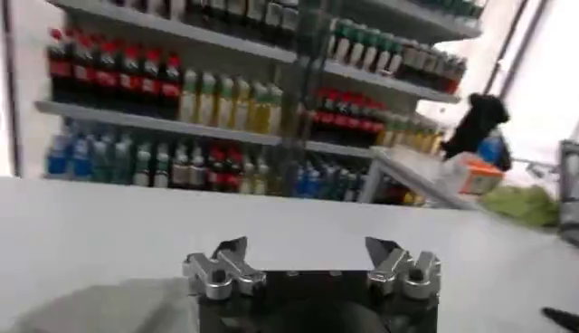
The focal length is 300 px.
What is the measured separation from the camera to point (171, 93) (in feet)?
3.76

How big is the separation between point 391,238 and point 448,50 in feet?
6.33

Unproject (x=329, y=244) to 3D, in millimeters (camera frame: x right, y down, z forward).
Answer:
(62, 117, 469)

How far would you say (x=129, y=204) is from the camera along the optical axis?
441 millimetres

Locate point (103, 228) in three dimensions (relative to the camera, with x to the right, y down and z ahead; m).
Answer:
(-0.237, 0.074, 0.376)

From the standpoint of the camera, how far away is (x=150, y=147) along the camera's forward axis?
1269 millimetres

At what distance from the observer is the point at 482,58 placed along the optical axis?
226.2 cm

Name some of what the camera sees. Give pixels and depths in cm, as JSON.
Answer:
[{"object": "shirt", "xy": [523, 205], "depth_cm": 83.0}]

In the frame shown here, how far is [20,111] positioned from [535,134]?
315.2 centimetres

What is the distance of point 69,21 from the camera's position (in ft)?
4.01

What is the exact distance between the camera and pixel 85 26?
1.24 metres

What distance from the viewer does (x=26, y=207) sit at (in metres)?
0.38

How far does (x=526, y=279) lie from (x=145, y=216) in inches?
25.05

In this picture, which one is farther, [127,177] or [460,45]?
[460,45]

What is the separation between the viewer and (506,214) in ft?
2.76

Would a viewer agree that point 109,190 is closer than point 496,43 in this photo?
Yes

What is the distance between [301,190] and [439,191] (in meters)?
0.65

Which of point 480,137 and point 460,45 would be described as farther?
point 460,45
